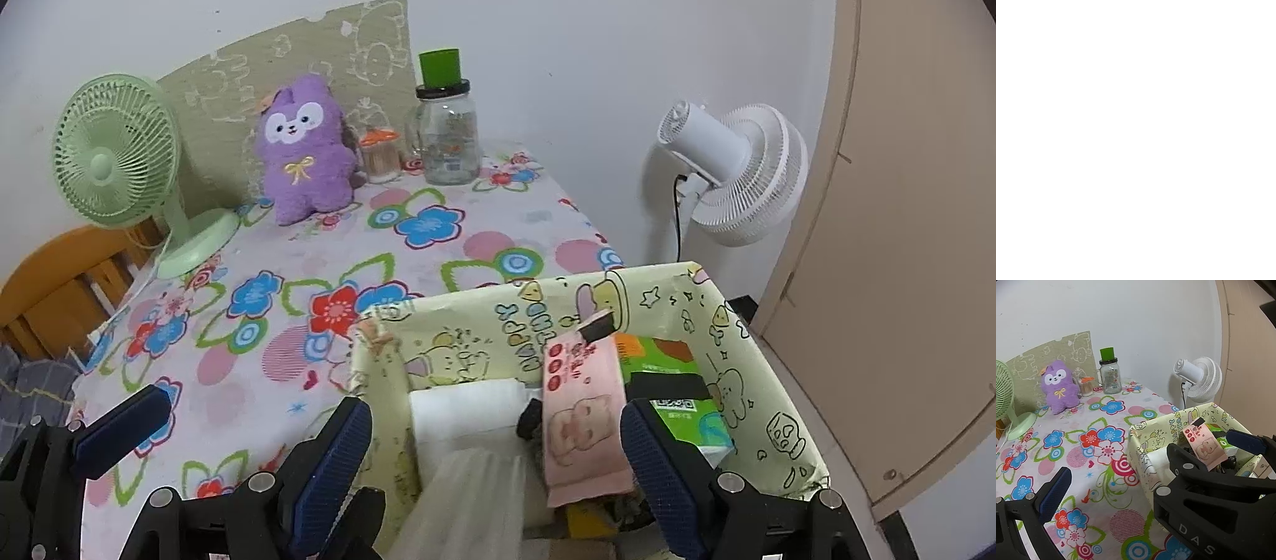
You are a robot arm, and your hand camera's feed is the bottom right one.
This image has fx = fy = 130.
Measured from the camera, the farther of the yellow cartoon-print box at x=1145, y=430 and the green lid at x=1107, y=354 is the green lid.
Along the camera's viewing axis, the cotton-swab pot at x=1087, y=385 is 513 millimetres out.
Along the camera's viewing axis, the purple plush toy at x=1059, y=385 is 420 millimetres out.
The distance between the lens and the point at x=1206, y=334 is 748 millimetres.
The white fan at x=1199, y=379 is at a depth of 659 millimetres.
